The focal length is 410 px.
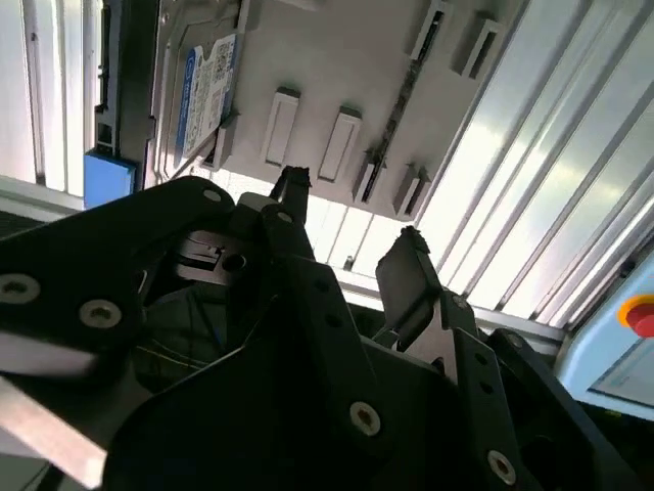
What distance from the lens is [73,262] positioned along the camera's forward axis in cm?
6.8

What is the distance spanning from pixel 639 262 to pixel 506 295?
11.2 cm

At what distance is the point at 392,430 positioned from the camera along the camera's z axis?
0.064m

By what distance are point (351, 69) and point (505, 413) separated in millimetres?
257

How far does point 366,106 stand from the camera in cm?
29.7

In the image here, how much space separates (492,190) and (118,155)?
283 millimetres

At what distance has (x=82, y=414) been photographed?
58 mm

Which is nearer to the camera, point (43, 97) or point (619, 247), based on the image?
point (43, 97)

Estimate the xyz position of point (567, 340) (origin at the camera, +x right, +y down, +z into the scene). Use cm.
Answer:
(24.3, 9.6, 40.2)

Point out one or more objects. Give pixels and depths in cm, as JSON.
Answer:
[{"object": "holder", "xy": [338, 51], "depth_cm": 27.8}]

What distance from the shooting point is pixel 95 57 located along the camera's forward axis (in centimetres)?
29.3

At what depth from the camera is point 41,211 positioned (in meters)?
0.358

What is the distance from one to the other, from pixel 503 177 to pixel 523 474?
0.991 ft

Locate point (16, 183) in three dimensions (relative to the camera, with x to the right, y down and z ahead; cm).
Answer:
(-26.6, -5.2, 34.6)

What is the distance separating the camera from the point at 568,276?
0.380m

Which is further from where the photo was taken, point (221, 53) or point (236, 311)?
point (221, 53)

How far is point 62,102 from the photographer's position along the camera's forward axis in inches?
12.25

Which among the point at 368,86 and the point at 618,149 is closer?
the point at 368,86
